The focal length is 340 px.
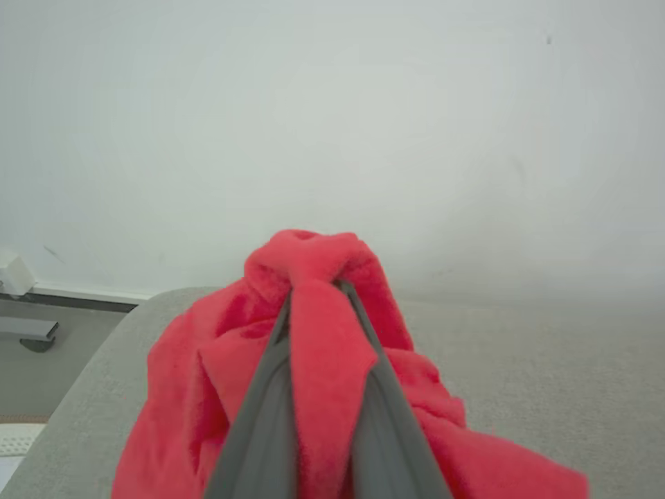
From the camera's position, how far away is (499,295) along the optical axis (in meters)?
0.667

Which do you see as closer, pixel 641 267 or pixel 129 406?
pixel 129 406

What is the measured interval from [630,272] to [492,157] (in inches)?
13.72

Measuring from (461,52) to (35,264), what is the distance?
99.0 centimetres

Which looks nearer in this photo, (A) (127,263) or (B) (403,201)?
(B) (403,201)

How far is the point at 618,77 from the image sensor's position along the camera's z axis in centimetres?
41.5

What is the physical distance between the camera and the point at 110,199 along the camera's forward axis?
2.015 feet

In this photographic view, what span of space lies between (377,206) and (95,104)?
46.9cm

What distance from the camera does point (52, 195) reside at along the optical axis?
62.3cm

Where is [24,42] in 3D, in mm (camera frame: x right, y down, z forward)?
(-447, -300, 443)

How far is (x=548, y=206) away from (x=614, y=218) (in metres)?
0.106

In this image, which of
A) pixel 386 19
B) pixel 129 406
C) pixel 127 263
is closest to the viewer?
pixel 129 406

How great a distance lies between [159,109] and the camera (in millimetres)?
492

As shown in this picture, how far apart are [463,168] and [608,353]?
282 millimetres

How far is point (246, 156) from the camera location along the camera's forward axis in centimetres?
52.9

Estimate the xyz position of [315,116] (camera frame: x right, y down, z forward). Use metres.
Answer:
(-0.025, -0.189, 0.477)

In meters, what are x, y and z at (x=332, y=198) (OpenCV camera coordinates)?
(-0.001, -0.084, 0.561)

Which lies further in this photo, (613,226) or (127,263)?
(127,263)

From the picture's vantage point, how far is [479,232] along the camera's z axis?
576 mm

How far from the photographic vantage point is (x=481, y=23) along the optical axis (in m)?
0.391

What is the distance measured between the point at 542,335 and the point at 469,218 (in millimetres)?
231

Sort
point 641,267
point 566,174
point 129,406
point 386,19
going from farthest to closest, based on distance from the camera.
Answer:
1. point 641,267
2. point 566,174
3. point 386,19
4. point 129,406

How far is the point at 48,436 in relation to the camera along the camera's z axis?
267 mm
